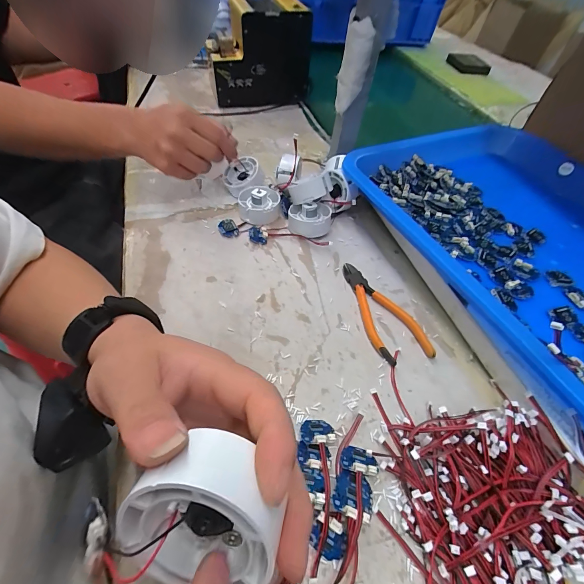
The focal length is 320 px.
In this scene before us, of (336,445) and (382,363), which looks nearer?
(336,445)

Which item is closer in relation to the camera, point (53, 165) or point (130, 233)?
point (130, 233)

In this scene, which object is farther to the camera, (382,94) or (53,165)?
(382,94)

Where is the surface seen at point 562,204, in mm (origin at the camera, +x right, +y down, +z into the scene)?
(362, -117, 424)

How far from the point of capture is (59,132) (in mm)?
379

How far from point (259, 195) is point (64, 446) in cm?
32.3

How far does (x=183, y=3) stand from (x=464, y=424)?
3.446 feet

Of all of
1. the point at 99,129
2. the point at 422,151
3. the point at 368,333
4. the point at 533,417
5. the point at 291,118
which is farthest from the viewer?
the point at 291,118

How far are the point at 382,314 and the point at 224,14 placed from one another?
102.4 cm

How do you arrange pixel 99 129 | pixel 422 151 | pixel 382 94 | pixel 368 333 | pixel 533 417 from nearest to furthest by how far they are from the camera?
pixel 533 417, pixel 368 333, pixel 99 129, pixel 422 151, pixel 382 94

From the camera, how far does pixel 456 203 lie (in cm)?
40.1

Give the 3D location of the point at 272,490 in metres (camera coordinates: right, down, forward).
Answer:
(-0.006, 0.062, 0.099)

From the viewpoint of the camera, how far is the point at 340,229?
425mm

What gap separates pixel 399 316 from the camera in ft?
1.098

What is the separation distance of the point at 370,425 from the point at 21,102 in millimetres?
514

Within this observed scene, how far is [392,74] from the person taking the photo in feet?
2.954

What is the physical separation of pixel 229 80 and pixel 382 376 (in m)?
0.618

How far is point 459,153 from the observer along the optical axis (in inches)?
18.58

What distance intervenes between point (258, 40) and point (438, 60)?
537 millimetres

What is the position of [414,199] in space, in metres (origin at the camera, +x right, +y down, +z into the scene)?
(0.154, -0.116, 0.399)

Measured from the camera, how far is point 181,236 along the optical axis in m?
0.392

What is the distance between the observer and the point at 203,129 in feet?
1.224

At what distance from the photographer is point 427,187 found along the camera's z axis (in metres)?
0.415
